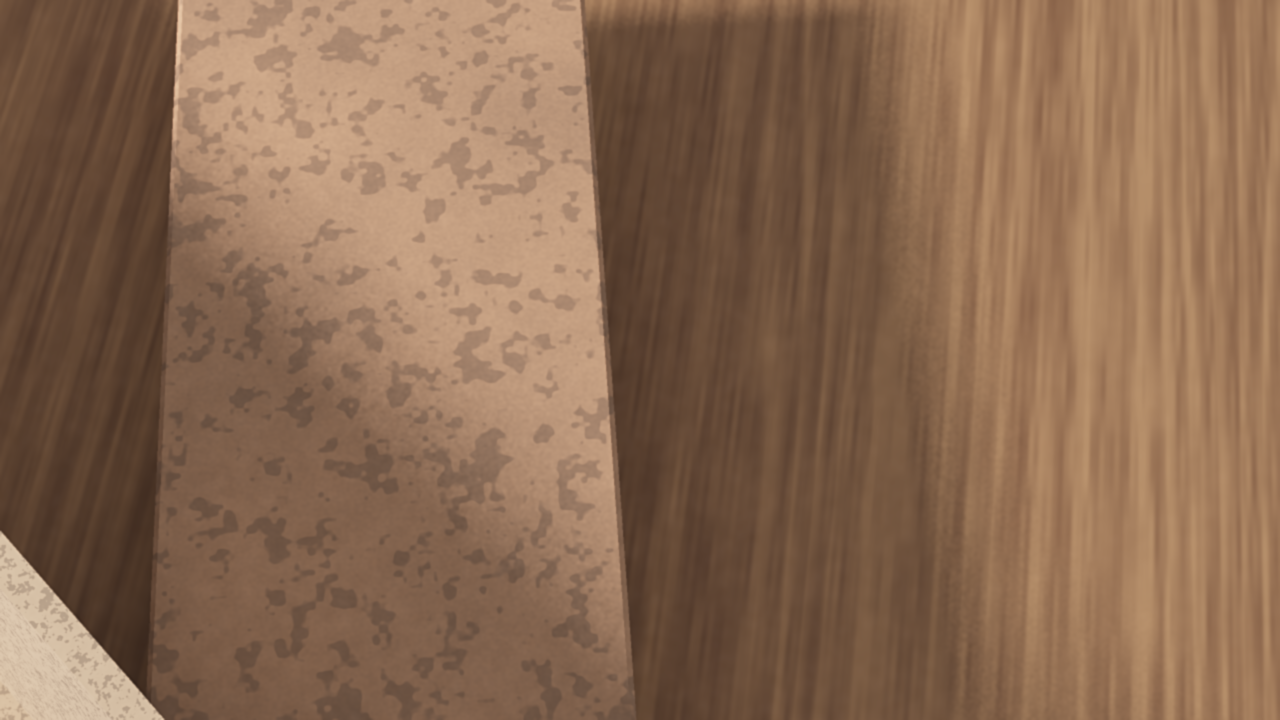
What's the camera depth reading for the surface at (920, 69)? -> About 41.9 cm
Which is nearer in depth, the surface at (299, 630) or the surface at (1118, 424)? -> The surface at (299, 630)
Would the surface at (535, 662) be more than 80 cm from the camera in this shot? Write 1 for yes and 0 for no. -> 0
